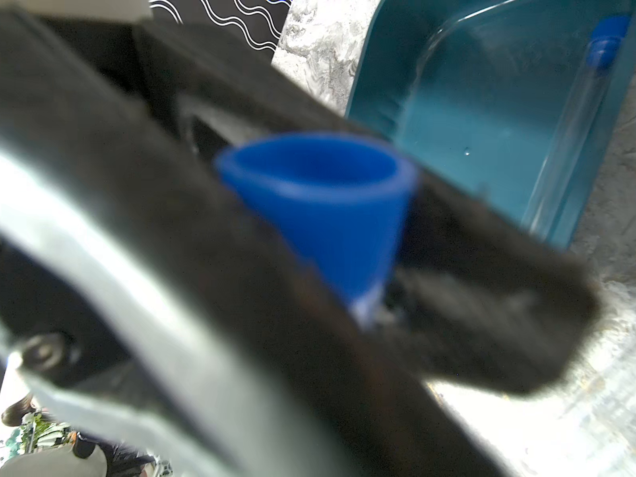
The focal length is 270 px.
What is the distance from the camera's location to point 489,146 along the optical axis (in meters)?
0.203

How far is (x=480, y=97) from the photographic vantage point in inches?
8.33

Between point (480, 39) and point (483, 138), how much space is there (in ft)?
0.258

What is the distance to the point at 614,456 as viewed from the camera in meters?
0.147

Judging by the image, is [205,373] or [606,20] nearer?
[205,373]

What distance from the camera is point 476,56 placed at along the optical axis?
0.218 meters

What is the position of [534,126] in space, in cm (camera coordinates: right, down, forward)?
(14.5, -7.1, 18.4)

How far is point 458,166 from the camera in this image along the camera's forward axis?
0.714ft

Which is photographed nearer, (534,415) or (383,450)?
(383,450)

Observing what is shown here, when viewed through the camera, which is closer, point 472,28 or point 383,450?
point 383,450

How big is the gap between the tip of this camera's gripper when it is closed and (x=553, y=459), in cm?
17.1

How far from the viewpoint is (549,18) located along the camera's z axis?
18.4 centimetres

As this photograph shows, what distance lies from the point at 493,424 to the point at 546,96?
0.207m

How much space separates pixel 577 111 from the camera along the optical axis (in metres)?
0.170

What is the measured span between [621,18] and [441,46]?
4.45 inches

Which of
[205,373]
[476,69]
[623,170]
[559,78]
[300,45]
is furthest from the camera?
[300,45]

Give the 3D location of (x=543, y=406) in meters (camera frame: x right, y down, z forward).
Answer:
(0.136, 0.095, 0.169)

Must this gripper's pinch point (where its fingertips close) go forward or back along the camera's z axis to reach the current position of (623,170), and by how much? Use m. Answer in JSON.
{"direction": "forward", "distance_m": 0.059}

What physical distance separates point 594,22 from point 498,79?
50 mm

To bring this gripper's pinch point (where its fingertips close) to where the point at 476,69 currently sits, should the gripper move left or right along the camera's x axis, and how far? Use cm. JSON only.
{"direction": "right", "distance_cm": 13.0}

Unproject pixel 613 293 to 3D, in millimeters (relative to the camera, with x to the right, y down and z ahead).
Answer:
(162, 28, 153)

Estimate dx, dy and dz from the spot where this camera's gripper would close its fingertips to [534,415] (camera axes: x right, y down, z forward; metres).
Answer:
(0.136, 0.053, 0.075)

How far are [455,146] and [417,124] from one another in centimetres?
4.5

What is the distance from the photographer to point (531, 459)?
0.170m

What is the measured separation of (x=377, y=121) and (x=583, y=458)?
0.252 meters

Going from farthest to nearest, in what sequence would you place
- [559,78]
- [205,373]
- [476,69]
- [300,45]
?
[300,45] > [476,69] > [559,78] > [205,373]

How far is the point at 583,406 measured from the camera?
0.515 feet
